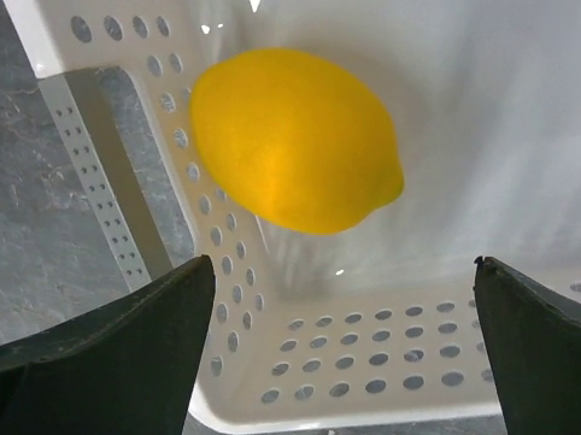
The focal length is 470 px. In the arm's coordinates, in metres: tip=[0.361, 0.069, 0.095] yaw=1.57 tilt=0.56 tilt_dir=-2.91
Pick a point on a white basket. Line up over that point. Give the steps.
White basket: pixel (361, 391)
Going straight down, the gripper lands at: (355, 224)
Gap right in the image ≈ 0.006 m
Gap up in the image ≈ -0.062 m
Image right, in the arm's axes = (cos(yaw), sin(yaw)) = (cos(1.57), sin(1.57)) = (0.001, 1.000)
Image up, in the arm's axes = (-sin(yaw), cos(yaw)) = (-1.000, 0.001)
Move = gap right × image right + gap up × image up = 0.006 × (0.001, 1.000) + (-0.062) × (-1.000, 0.001) = (0.062, 0.006) m
Goal = tip + move = (0.361, 0.069) + (0.062, 0.006) = (0.423, 0.075) m
Length of the move = √(0.062² + 0.006²) = 0.062 m
Lined up already (within 0.02 m)? 0.062 ≥ 0.02, so no
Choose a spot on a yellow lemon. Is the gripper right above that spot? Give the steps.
Yellow lemon: pixel (291, 141)
Going straight down, the gripper lands at: (355, 224)
Gap right in the image ≈ -0.021 m
Gap up in the image ≈ 0.034 m
Image right, in the arm's axes = (cos(yaw), sin(yaw)) = (cos(1.57), sin(1.57)) = (0.001, 1.000)
Image up, in the arm's axes = (-sin(yaw), cos(yaw)) = (-1.000, 0.001)
Move = gap right × image right + gap up × image up = -0.021 × (0.001, 1.000) + 0.034 × (-1.000, 0.001) = (-0.034, -0.021) m
Goal = tip + move = (0.361, 0.069) + (-0.034, -0.021) = (0.327, 0.048) m
Length of the move = √((-0.034)² + (-0.021)²) = 0.040 m
Lined up (within 0.02 m)? 0.040 ≥ 0.02, so no
